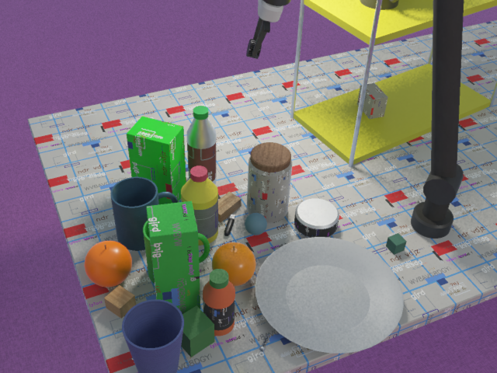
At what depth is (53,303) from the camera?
5.995ft

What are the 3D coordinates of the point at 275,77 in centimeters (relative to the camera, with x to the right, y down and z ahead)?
(7.0, -28.7, 163.1)

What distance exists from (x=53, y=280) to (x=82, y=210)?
753 mm

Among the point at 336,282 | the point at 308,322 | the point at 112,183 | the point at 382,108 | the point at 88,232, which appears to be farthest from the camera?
the point at 382,108

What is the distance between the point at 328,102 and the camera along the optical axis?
4.980 feet

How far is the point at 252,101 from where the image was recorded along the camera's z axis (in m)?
1.541

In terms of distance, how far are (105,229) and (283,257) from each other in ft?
1.137

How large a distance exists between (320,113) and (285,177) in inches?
15.08

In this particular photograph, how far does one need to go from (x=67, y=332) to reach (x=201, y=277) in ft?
2.670

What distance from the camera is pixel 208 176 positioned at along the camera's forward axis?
1265mm

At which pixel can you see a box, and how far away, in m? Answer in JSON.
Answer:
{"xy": [158, 155], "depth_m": 1.158}

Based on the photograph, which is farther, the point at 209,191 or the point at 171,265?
the point at 209,191

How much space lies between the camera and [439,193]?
1.129 m

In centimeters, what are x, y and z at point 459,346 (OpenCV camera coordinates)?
(59.7, 45.2, 175.5)

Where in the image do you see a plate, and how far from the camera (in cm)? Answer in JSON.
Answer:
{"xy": [329, 294], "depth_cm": 108.0}

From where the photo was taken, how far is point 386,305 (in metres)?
1.056

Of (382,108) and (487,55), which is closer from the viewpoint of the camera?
(382,108)

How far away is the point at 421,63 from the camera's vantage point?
1709mm

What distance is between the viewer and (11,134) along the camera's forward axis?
2.442 m
